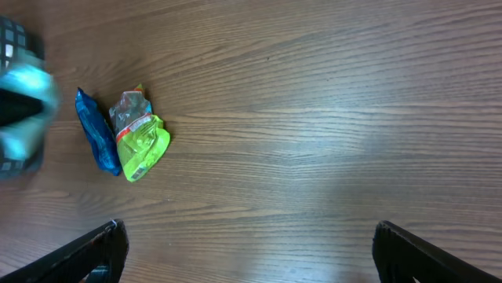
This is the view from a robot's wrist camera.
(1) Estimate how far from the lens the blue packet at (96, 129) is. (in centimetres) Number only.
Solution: 50.4
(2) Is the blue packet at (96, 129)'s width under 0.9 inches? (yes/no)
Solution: no
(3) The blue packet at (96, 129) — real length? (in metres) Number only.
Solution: 0.188
